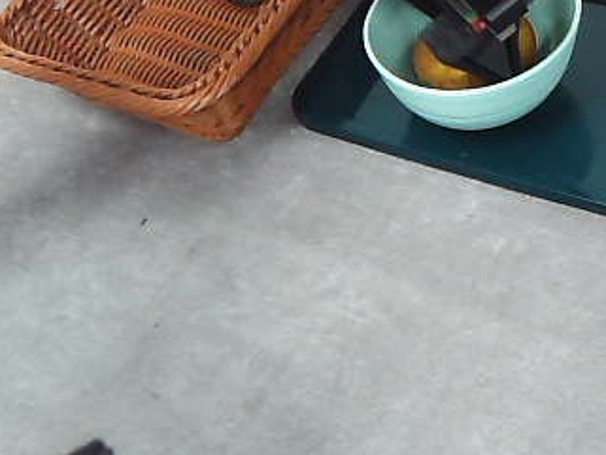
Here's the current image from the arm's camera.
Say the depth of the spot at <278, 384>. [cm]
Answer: About 43.0 centimetres from the camera.
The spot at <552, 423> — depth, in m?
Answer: I'd say 0.373 metres.
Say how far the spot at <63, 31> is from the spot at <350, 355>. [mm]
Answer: Looks like 322 millimetres.
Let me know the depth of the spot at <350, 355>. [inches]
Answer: Roughly 16.8 inches.
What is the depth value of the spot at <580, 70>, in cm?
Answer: About 49.0 centimetres from the camera.
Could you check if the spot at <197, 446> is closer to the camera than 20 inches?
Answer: Yes
